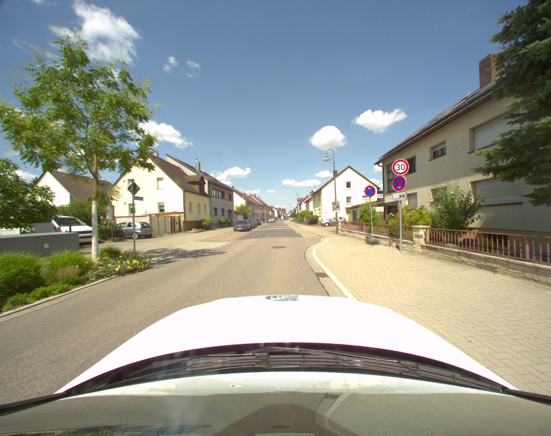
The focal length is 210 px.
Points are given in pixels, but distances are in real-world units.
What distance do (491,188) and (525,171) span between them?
548 cm

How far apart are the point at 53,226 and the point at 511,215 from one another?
21.4 meters

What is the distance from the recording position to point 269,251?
9620 mm

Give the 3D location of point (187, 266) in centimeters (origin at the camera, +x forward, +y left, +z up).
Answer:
(733, 326, -173)

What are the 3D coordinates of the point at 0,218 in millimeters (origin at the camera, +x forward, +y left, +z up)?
(15751, 21319, -153)

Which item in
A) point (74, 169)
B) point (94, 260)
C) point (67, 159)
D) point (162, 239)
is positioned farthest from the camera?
point (162, 239)

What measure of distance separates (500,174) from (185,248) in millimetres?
13472

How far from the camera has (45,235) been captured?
27.3ft

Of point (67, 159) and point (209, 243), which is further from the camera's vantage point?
point (209, 243)

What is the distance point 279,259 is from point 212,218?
28993mm

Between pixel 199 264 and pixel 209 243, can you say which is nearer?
pixel 199 264

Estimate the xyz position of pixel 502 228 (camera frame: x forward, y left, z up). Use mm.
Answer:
(9213, -9979, -537)

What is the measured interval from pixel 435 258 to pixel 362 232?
654 centimetres

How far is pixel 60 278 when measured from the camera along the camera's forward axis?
5.34m

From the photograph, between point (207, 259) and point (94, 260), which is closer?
point (94, 260)

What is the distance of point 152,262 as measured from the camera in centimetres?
829

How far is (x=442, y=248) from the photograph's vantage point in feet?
21.1

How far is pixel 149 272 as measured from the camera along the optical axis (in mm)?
6608

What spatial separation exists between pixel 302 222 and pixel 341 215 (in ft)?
33.5

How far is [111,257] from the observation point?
23.0 ft

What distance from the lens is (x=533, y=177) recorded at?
16.3ft

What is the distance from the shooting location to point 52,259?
210 inches

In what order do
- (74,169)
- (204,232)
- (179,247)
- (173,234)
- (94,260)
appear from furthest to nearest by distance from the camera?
(204,232), (173,234), (179,247), (74,169), (94,260)
